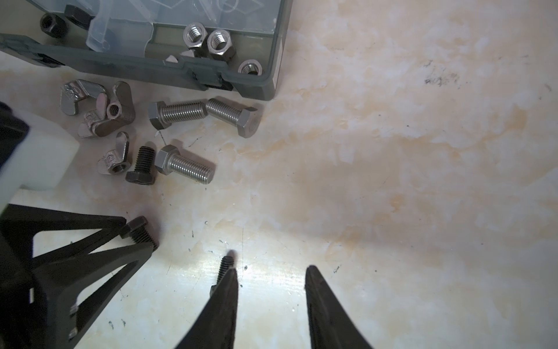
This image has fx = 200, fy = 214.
Query: Ranking the objects by how close they appear to the image's bottom edge, closest first, does the black bolt near (140, 176) rank above the black hex nut near (53, 24)?
Result: yes
Query: With the camera looking straight north, which compass direction, east or west, leads from the black bolt near (140, 176) toward the black hex nut near (53, 24)?
Result: west
Query: Which horizontal direction in the camera image points from the black bolt near (140, 176) toward the black hex nut near (53, 24): left or right?
Result: left
Query: After mirroring the image top-to-bottom, which would appear higher, the black hex nut near (53, 24) or the black bolt near (140, 176)?
Result: the black bolt
